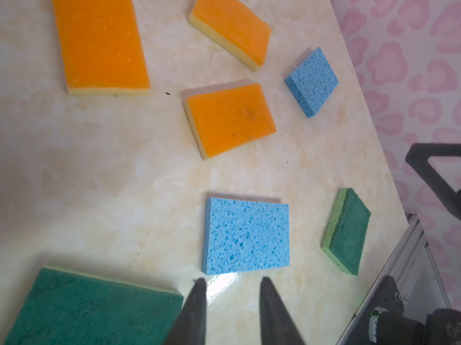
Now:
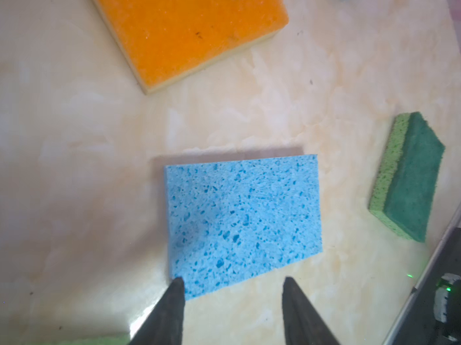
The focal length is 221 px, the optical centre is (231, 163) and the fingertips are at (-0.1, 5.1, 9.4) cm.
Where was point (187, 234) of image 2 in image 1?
[217, 236]
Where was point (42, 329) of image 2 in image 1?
[139, 275]
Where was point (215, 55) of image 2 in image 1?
[239, 145]
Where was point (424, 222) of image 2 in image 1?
[357, 261]
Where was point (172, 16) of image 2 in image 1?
[222, 126]
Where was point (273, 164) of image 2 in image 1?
[263, 206]
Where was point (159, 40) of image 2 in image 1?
[216, 136]
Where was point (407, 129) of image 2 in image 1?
[345, 197]
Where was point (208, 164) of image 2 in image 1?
[230, 199]
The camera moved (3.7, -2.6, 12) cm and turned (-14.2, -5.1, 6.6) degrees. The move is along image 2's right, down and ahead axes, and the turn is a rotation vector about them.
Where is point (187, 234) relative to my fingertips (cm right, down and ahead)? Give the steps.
Same point in image 1: (217, 236)
Lens distortion: small
With the camera's turn undone = (217, 236) rotated by (14.2, 5.1, -6.6) degrees = (242, 179)
Disparity in x = 242 - 187 = 55 px
Pixels from centre = 242 - 231 = 11 px
Depth = (focal length · move right - pixels from centre · move ahead) / disparity = (221 · 3.7 - 11 · 12) / 55 = (817.7 - 132) / 55 = 685.7 / 55 = 12.5 cm
Right of the camera ≈ -2.5 cm
Down from the camera ≈ 3.8 cm
From the fingertips = (right, down, depth) - fingertips = (-2.5, 3.8, 12.5) - (-0.1, 5.1, 9.4) = (-2.4, -1.3, 3.1) cm
Would closing now pinch that exact spot? no
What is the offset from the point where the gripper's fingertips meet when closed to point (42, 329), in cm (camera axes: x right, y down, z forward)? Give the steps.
Same point in image 1: (139, 275)
Lens distortion: small
With the camera's turn undone = (139, 275) rotated by (14.2, 5.1, -6.6) degrees = (177, 218)
Disparity in x = 177 - 42 = 135 px
Pixels from centre = 177 - 231 = -54 px
Depth = (focal length · move right - pixels from centre · move ahead) / disparity = (221 · 3.7 - (-54) · 12) / 135 = (817.7 - (-648)) / 135 = 1465.7 / 135 = 10.9 cm
Right of the camera ≈ -9.4 cm
Down from the camera ≈ 7.7 cm
From the fingertips = (right, down, depth) - fingertips = (-9.4, 7.7, 10.9) - (-0.1, 5.1, 9.4) = (-9.3, 2.6, 1.5) cm
Would closing now pinch that exact spot? no
